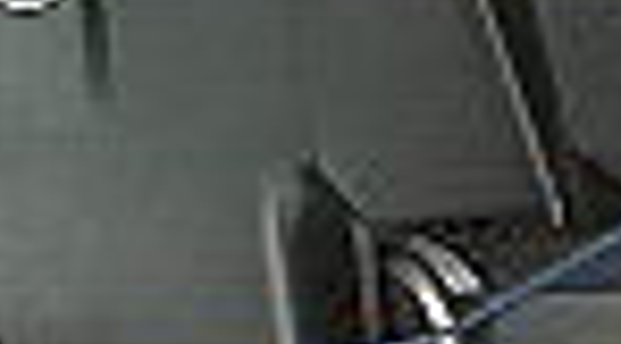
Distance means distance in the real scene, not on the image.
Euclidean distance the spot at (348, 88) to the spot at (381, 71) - 1.3in.
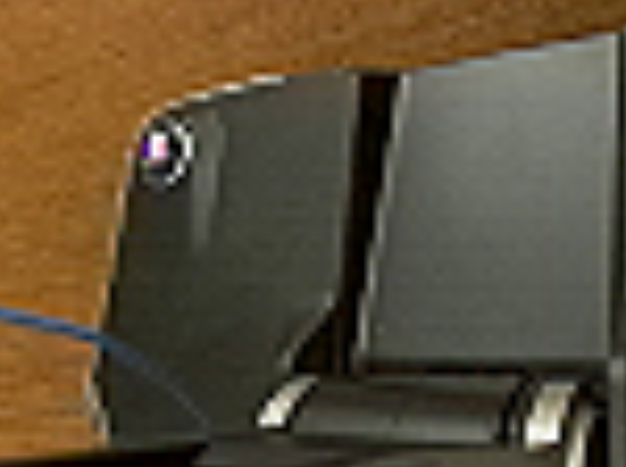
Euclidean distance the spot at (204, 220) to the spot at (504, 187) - 9.2in.
